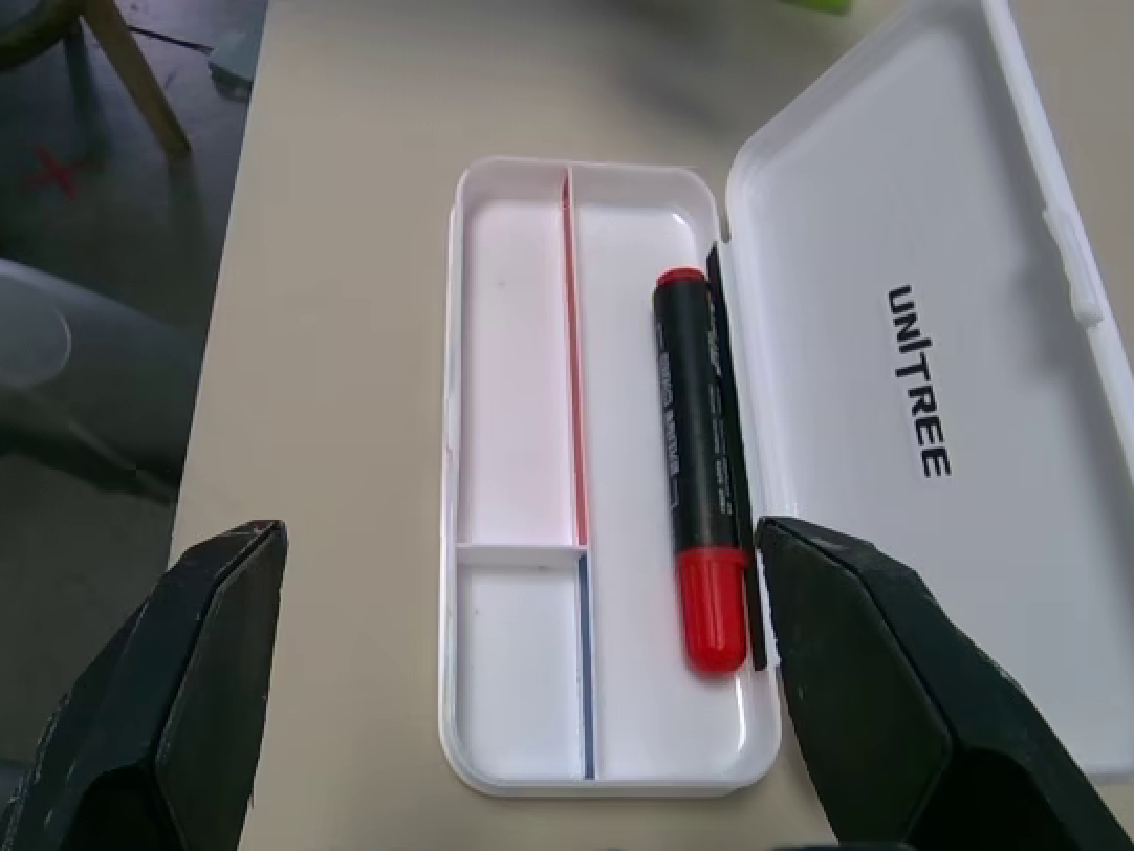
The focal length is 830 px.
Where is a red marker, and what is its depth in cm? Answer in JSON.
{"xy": [690, 493], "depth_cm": 23.3}
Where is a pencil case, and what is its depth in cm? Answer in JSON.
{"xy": [942, 443], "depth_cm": 19.5}
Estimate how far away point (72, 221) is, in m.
1.170
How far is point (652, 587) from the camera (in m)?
0.232
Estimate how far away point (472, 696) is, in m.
0.219
